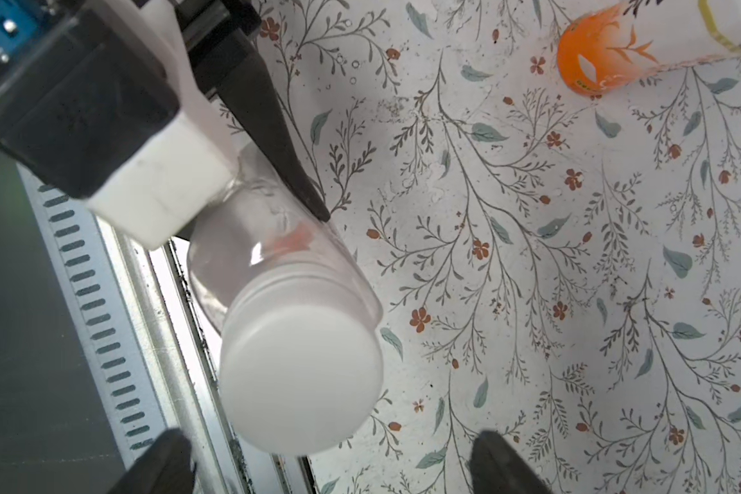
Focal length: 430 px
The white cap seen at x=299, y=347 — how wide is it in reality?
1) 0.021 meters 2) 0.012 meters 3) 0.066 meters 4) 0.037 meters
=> 4) 0.037 meters
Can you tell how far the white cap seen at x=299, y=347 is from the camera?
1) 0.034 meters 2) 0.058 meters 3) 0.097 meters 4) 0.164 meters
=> 3) 0.097 meters
